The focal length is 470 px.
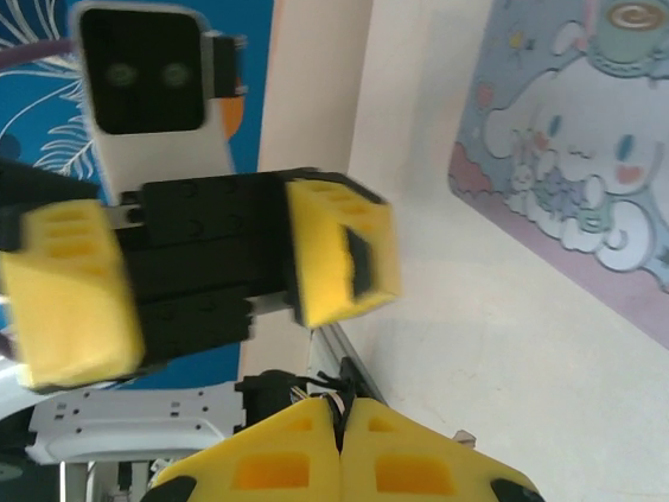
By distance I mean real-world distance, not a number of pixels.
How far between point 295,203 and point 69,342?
0.307 ft

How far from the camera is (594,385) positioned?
9.25 inches

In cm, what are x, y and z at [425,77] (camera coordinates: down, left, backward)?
(-17.1, -9.0, -46.1)

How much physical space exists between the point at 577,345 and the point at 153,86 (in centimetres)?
23.9

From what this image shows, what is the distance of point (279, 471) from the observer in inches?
2.83

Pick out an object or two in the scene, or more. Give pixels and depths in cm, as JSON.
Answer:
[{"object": "tin", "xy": [599, 151], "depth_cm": 15.1}]

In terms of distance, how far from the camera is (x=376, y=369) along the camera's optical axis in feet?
1.752

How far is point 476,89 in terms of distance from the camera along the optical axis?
0.227 m

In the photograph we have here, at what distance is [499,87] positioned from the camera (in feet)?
0.680

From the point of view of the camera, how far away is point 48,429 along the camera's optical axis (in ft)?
1.414

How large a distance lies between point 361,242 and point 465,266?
0.809 feet

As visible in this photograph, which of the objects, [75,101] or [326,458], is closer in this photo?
[326,458]

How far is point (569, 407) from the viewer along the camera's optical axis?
0.249m

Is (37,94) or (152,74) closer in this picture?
(152,74)

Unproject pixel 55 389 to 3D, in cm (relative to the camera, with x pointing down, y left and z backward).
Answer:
(3.4, 6.9, -11.4)

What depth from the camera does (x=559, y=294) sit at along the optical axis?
0.264 metres

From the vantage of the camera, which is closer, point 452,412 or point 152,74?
point 152,74

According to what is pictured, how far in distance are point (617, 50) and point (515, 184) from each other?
0.197 feet
